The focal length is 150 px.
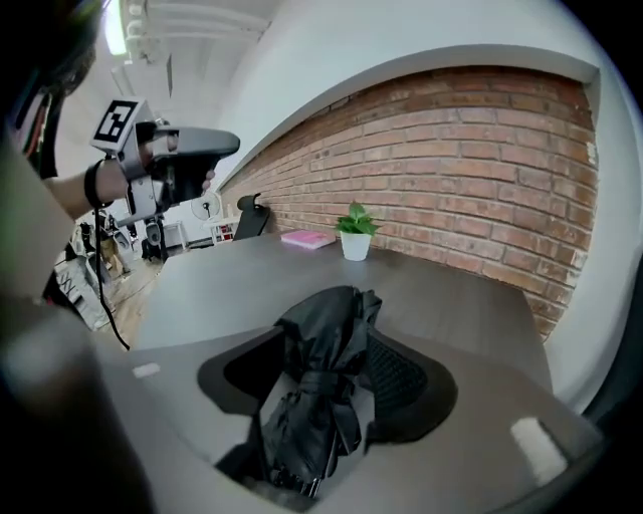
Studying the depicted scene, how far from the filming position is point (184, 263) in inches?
19.80

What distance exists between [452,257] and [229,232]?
230.2 cm

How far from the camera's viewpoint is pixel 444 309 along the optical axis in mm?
249

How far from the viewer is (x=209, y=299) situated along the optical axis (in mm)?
297

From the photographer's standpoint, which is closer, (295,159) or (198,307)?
(198,307)

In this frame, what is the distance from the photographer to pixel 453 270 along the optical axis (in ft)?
1.287

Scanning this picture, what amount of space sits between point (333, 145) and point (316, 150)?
123 mm

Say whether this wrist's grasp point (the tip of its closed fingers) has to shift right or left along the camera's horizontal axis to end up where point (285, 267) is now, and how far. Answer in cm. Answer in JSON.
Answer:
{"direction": "left", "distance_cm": 11.2}

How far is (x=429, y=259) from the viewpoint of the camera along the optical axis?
0.469 m

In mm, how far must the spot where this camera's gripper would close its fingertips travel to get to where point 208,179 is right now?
235

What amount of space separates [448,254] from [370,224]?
29.4 cm

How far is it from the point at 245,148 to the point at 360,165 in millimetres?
1197

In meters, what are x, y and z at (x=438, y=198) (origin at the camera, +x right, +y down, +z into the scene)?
(0.368, -0.180, 0.400)

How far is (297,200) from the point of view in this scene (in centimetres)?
96.1

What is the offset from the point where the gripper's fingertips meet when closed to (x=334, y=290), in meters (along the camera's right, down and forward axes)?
(0.020, -0.006, 0.085)

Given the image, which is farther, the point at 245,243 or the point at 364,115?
the point at 245,243

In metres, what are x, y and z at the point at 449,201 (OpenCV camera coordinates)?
(0.392, -0.165, 0.376)

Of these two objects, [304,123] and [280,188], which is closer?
[304,123]

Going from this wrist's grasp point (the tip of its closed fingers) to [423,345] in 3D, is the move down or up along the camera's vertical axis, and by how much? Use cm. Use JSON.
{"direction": "down", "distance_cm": 8.7}

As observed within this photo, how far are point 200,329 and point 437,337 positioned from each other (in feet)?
1.341

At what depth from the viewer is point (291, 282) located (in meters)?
0.377

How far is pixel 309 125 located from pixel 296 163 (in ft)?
0.793

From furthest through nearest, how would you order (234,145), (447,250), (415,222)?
(415,222) → (447,250) → (234,145)

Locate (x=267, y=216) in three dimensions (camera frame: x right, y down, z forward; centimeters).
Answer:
(-46.4, -31.2, 118.1)

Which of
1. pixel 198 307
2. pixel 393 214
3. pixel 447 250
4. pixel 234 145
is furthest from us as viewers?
pixel 393 214

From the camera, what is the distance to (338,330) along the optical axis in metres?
0.146

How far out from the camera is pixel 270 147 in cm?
106.1
